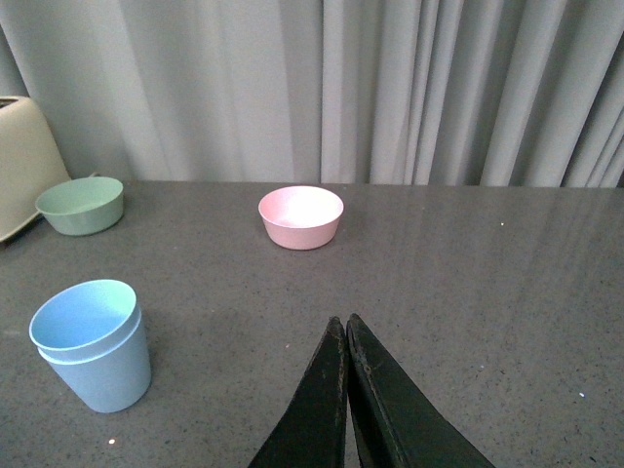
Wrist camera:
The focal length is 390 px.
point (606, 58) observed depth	22.1 in
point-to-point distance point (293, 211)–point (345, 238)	3.8 in
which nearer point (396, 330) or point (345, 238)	Point (396, 330)
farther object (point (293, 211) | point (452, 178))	Point (452, 178)
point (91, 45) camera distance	23.7 in
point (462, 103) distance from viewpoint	25.2 in
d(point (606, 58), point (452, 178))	10.9 in
